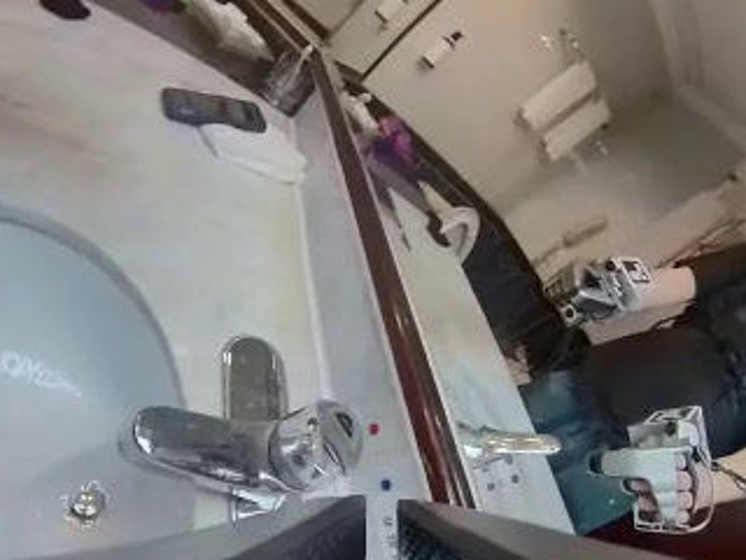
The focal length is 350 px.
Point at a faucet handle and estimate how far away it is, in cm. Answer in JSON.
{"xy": [315, 444], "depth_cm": 21.1}
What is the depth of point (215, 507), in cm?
23.1
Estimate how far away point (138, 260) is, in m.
0.300
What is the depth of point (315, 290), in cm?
46.0
